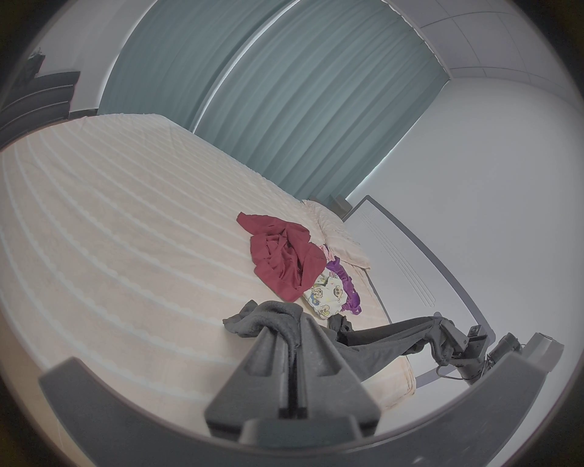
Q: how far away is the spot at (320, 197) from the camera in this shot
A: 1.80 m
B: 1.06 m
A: A: 1.80 m
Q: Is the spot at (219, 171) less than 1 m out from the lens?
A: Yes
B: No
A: A: Yes
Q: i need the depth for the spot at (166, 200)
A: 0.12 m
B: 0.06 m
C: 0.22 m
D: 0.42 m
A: D: 0.42 m
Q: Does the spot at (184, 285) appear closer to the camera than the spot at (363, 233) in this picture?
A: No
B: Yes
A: B: Yes
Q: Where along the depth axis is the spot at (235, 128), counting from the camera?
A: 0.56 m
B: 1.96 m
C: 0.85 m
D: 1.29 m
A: D: 1.29 m
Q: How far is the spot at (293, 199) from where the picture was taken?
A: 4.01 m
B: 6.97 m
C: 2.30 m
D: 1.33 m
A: D: 1.33 m
